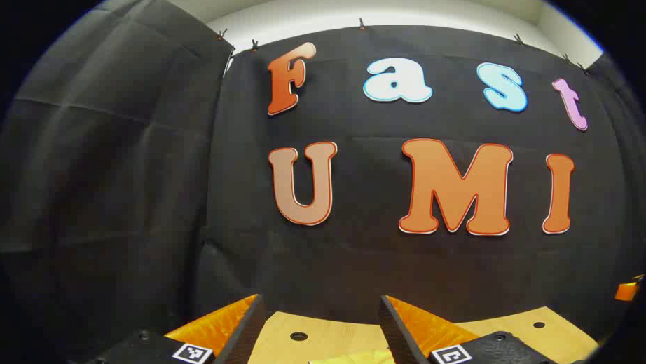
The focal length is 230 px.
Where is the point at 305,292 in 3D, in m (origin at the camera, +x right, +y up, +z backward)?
(-0.068, -0.465, -0.736)

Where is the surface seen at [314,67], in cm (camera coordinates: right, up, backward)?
(-3.9, 56.1, -84.9)

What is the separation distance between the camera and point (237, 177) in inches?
33.00

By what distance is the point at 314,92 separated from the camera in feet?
2.730

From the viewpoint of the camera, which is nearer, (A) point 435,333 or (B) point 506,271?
(A) point 435,333

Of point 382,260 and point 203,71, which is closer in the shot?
point 382,260

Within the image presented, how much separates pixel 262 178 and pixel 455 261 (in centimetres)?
76.3

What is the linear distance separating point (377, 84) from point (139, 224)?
0.990 m

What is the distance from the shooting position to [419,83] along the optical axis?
682 mm

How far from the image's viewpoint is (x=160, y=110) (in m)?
0.649

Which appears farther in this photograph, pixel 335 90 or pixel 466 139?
pixel 335 90

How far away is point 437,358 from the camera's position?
0.052m

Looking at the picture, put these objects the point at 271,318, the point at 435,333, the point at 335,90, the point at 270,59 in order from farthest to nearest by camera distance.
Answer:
1. the point at 270,59
2. the point at 335,90
3. the point at 271,318
4. the point at 435,333

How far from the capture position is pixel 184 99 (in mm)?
753

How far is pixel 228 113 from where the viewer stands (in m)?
0.890

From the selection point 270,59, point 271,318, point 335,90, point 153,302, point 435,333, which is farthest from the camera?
point 270,59

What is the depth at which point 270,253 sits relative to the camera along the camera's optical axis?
2.579 feet

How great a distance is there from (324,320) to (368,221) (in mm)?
451

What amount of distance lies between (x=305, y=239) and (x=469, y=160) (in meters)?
0.625

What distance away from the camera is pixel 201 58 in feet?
2.702

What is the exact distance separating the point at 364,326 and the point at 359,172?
60.8 centimetres

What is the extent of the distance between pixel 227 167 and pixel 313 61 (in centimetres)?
63.5

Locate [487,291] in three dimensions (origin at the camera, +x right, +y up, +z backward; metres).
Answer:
(0.561, -0.402, -0.516)
